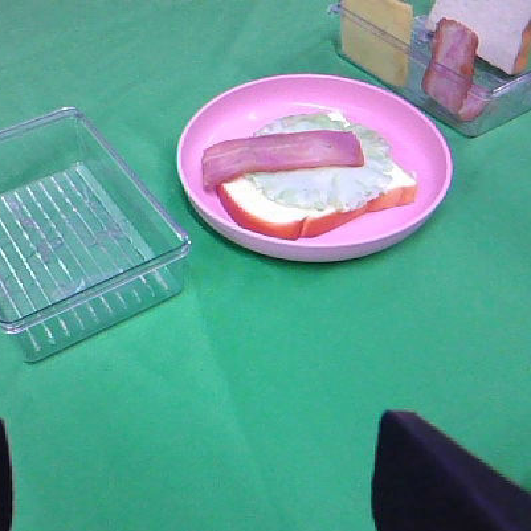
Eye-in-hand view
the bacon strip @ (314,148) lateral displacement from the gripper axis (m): right 0.104
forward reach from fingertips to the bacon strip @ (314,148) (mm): 414
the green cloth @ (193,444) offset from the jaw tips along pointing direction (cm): 22.9
